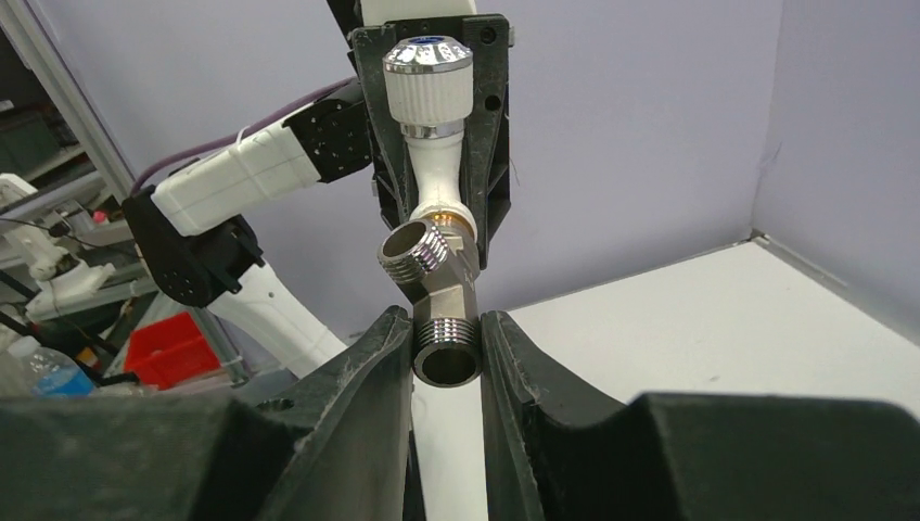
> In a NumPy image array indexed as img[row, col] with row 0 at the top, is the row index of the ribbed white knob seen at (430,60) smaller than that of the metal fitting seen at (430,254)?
yes
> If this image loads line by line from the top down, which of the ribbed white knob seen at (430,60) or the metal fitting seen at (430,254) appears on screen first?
the ribbed white knob
